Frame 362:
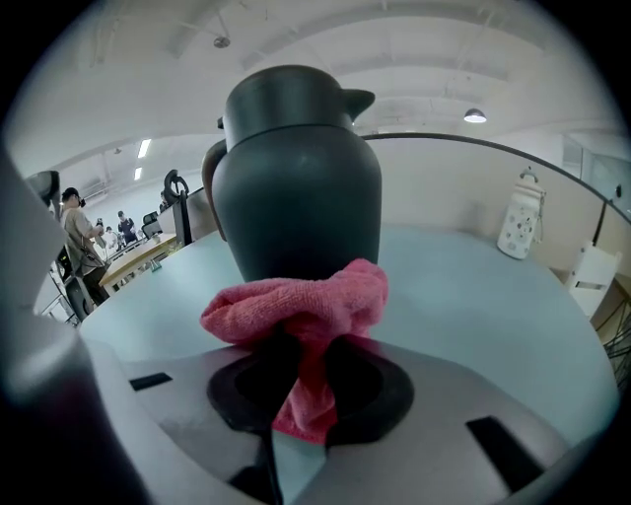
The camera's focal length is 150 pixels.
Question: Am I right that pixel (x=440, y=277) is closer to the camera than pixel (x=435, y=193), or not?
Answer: yes

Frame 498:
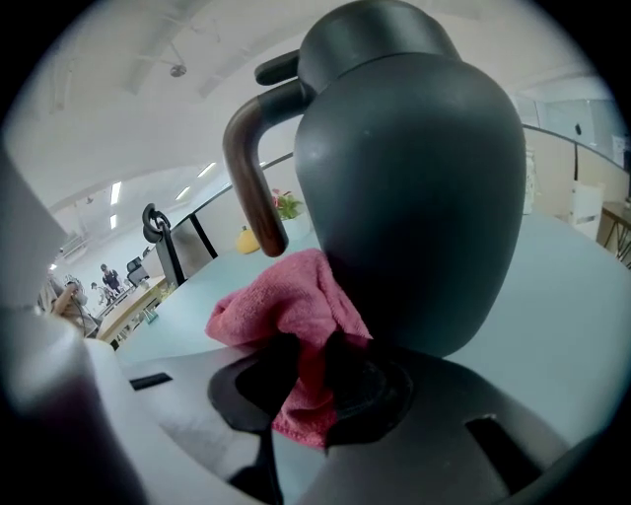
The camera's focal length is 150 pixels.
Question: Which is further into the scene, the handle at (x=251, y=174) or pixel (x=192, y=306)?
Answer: pixel (x=192, y=306)

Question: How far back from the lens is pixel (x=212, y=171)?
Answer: 428.0 centimetres

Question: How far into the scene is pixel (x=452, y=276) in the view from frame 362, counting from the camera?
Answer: 18.6 centimetres

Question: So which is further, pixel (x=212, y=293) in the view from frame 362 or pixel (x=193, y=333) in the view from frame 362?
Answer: pixel (x=212, y=293) in the view from frame 362

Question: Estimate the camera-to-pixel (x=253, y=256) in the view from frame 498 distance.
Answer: 45.2 centimetres

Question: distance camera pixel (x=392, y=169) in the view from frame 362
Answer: 33.1 centimetres

